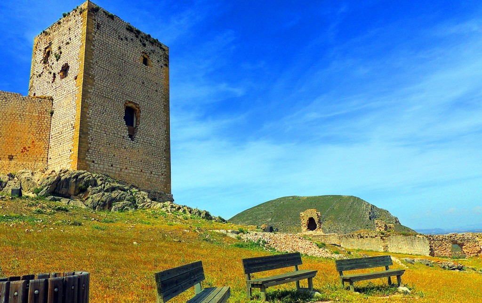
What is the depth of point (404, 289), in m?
7.996
